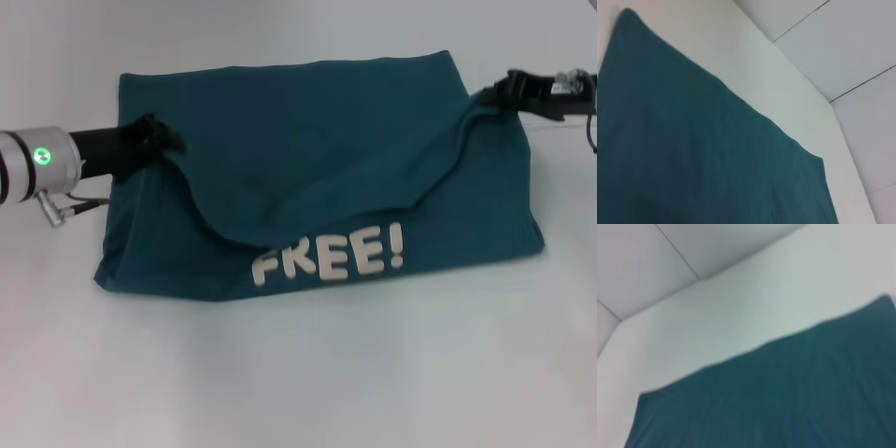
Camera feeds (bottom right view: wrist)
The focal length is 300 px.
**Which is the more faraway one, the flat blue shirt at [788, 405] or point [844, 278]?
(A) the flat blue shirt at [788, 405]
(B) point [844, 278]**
(B) point [844, 278]

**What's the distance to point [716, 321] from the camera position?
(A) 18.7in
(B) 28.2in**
(B) 28.2in

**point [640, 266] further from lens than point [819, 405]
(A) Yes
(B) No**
(A) Yes

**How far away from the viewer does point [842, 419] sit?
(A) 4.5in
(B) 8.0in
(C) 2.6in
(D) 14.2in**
(D) 14.2in

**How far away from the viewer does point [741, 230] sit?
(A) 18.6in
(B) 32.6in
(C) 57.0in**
(B) 32.6in

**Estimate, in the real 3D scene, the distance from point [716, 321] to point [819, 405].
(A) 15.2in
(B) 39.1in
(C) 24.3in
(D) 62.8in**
(A) 15.2in

